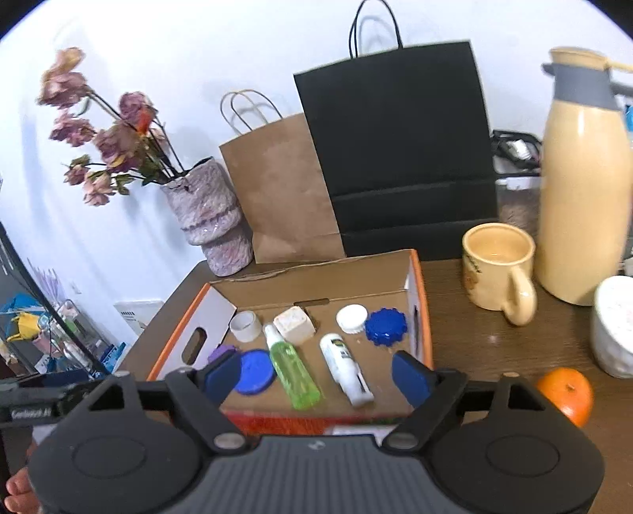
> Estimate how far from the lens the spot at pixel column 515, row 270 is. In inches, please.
The camera is 10.8 inches from the spot at pixel column 515, row 270.
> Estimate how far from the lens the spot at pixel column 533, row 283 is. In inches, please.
The camera is 13.1 inches from the spot at pixel column 533, row 283.
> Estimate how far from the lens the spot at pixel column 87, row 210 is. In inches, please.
The camera is 30.9 inches from the spot at pixel column 87, row 210.
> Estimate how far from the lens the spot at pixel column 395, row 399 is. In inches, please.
The camera is 11.2 inches from the spot at pixel column 395, row 399.
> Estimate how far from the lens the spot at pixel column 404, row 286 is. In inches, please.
The camera is 15.7 inches from the spot at pixel column 404, row 286.
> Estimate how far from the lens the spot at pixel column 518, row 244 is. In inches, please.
The camera is 12.4 inches from the spot at pixel column 518, row 244.
